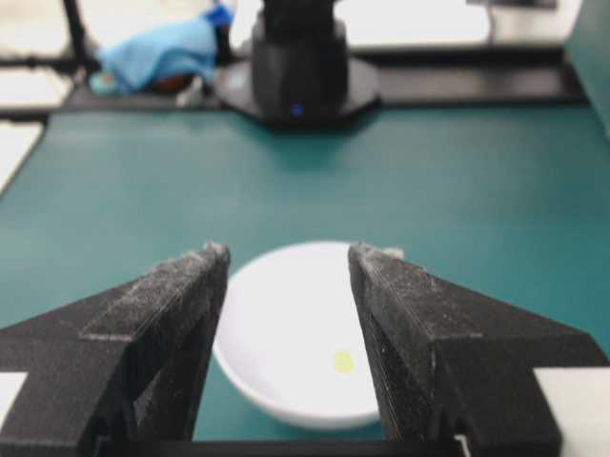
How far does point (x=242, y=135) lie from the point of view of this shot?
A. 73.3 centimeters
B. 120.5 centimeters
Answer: A
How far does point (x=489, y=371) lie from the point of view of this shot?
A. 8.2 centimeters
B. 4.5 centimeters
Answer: A
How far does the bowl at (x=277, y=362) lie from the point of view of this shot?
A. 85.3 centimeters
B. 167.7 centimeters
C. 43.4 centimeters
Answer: C
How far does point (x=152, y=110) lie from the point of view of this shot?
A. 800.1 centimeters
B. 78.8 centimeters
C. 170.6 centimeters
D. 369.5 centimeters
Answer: B
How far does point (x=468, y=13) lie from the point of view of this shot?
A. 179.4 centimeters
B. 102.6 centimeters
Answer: B
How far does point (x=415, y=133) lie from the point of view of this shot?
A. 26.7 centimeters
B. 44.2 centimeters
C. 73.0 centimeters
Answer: C
